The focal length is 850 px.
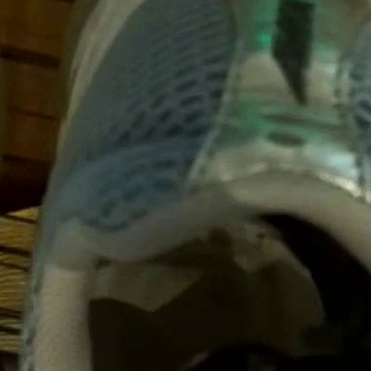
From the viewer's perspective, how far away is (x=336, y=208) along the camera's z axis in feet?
0.42

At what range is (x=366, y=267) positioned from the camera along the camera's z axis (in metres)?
0.14

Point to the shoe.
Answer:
(262, 135)

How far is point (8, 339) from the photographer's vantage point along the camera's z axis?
561mm

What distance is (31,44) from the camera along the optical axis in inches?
22.05
